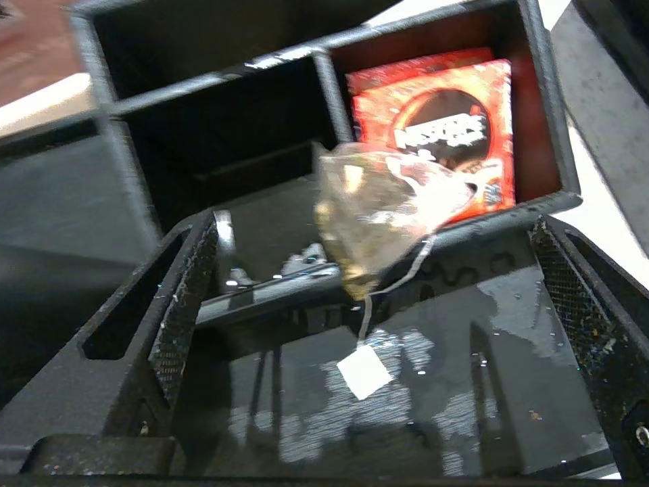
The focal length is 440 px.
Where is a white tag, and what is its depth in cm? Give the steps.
Pixel: (364, 370)
Edge pixels: (351, 354), (375, 390)
Size in pixels = √((375 − 351)² + (390 − 354)²) = 43 px
Physical size ≈ 2.1 cm
Distance = focal length × physical size ÷ size in pixels = 440 × 2.1 ÷ 43 = 21.5 cm
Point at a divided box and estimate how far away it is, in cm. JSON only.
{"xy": [552, 122], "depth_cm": 16.6}
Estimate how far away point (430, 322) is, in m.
0.220
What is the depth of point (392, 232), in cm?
15.0
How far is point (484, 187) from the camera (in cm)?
19.8
